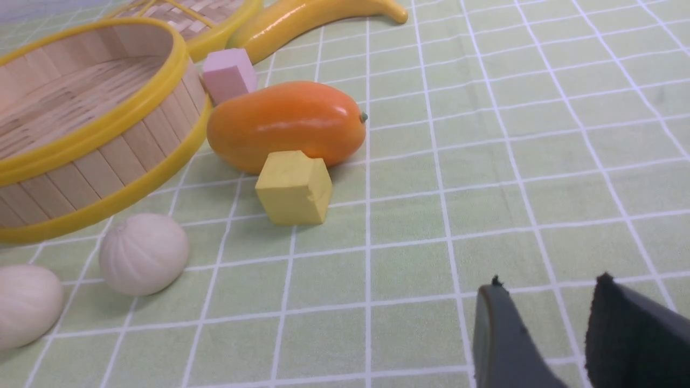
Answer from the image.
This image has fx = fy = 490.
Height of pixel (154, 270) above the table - 22 mm
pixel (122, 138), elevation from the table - 50 mm
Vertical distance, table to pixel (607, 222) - 0 mm
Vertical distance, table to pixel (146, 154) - 28 mm
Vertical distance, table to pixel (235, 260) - 0 mm
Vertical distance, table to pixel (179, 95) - 48 mm
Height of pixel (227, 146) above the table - 33 mm
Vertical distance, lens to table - 222 mm
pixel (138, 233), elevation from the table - 38 mm
